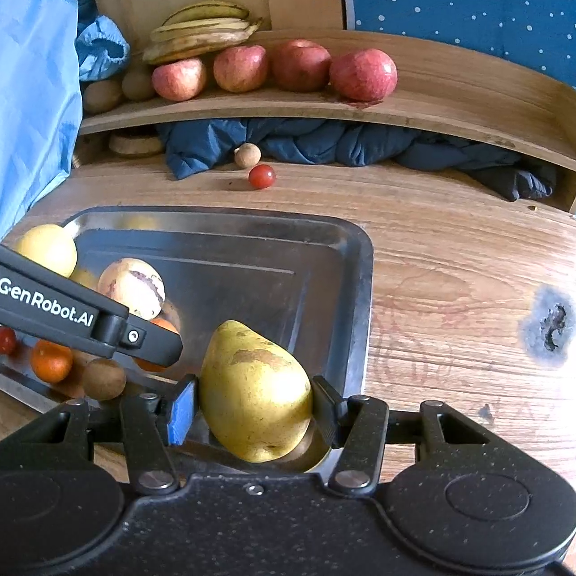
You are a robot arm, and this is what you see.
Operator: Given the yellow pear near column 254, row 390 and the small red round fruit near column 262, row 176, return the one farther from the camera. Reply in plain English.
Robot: Of the yellow pear near column 254, row 390 and the small red round fruit near column 262, row 176, the more remote from the camera is the small red round fruit.
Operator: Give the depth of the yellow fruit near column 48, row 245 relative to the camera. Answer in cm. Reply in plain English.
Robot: The yellow fruit near column 48, row 245 appears at a camera distance of 23.8 cm.
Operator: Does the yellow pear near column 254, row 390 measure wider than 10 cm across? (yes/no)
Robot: No.
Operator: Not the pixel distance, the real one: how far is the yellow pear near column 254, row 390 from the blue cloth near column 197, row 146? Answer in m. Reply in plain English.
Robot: Taking depth into account, the yellow pear near column 254, row 390 and the blue cloth near column 197, row 146 are 0.310 m apart.
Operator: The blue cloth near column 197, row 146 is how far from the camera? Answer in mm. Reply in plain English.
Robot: In this image, the depth of the blue cloth near column 197, row 146 is roughly 341 mm.
